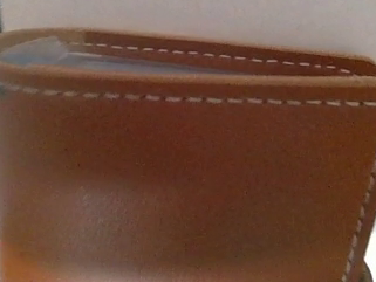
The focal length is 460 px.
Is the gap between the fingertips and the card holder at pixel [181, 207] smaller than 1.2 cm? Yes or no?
no
